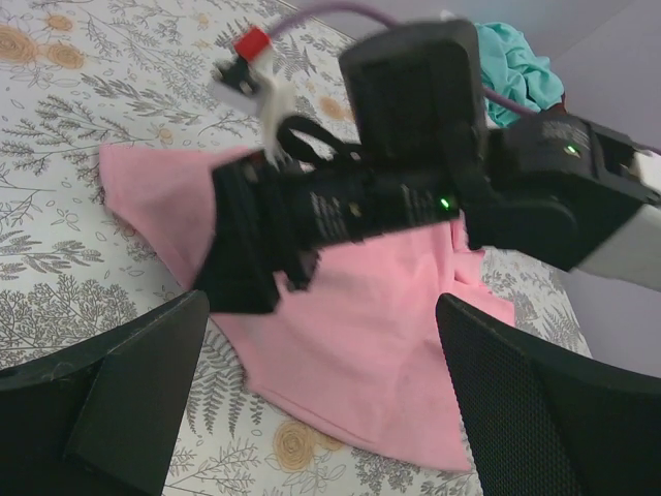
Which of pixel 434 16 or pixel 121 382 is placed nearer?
pixel 121 382

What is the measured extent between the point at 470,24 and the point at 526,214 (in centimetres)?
9.7

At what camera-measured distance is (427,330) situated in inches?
19.10

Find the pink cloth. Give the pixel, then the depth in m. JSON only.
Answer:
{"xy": [382, 310], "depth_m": 0.457}

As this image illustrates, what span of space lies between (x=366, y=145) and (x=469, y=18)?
0.65m

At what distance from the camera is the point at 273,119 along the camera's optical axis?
256 millimetres

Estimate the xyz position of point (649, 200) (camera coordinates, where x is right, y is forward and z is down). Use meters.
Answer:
(0.159, 0.194, -0.025)

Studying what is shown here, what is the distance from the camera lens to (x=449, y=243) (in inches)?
22.00

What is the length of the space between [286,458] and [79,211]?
0.26m

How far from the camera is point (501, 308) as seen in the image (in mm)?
583

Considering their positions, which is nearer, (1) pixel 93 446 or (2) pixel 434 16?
(1) pixel 93 446

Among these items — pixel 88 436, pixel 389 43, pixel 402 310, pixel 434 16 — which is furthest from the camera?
pixel 434 16

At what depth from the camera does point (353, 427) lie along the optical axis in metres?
0.37

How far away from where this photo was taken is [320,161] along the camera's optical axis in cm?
27.5

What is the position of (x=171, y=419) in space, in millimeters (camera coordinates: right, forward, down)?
(-44, 118, 49)

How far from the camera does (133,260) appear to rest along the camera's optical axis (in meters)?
0.32

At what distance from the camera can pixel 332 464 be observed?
1.139 feet

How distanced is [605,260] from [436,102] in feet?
0.41
